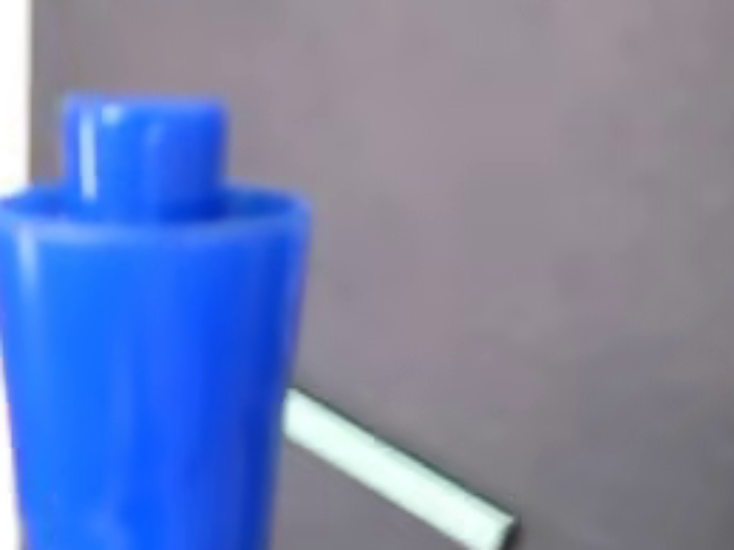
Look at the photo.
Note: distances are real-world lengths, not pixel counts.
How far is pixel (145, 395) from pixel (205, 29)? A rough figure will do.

16 centimetres

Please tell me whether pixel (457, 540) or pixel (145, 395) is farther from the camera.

pixel (457, 540)

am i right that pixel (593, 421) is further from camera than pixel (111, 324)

yes

